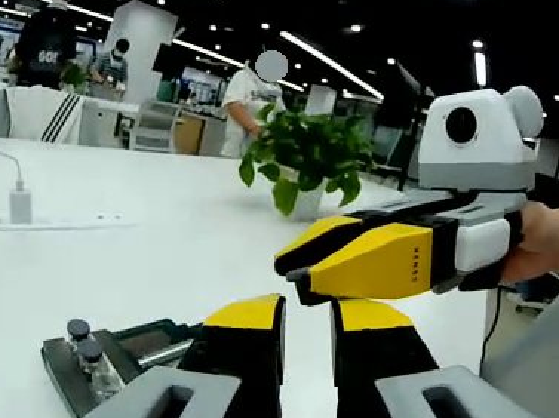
Input: Length of the straight line joining the point at 470,68 and the point at 470,344, in inches? Roughly is fine. Tell me briefly.
Output: About 209 inches apart.
Input: How much farther from the camera is the point at 470,68 than the point at 159,224, in inches? Roughly is fine. Tell me briefly.
Output: 139 inches.
Input: Does the point at 131,347 appear closer to the camera than the point at 276,141 in this picture? Return a boolean.
Output: True
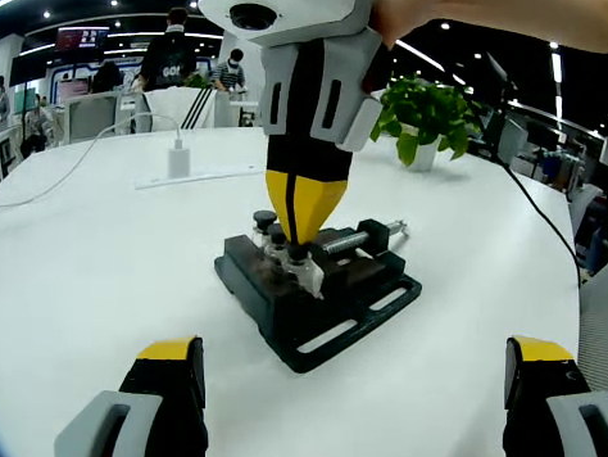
Input: Length of the straight line joining the point at 382,433 and the point at 343,134, in inches? Roughly is fine. Tell me briefly.
Output: About 7 inches apart.
Input: How much farther from the camera is the point at 180,241 than the point at 382,433, in inches? Roughly is fine. Tell me briefly.
Output: 6 inches.
Input: Does the point at 212,126 appear closer to the camera than the point at 343,134 in this picture? Return a boolean.
Output: False
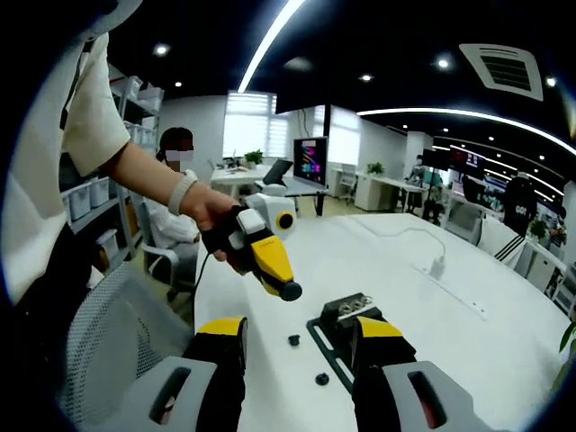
Input: Length of the straight line joining the point at 406,323 and the point at 238,166, in inches? Roughly is fine. Tell me briefly.
Output: About 127 inches apart.
Input: How much farther from the camera is the point at 185,243 than the point at 409,306, in inches? Roughly is fine. Tell me briefly.
Output: 21 inches.
Input: Does the point at 355,126 appear closer to the camera than the point at 148,121 in this picture? Return a boolean.
Output: False
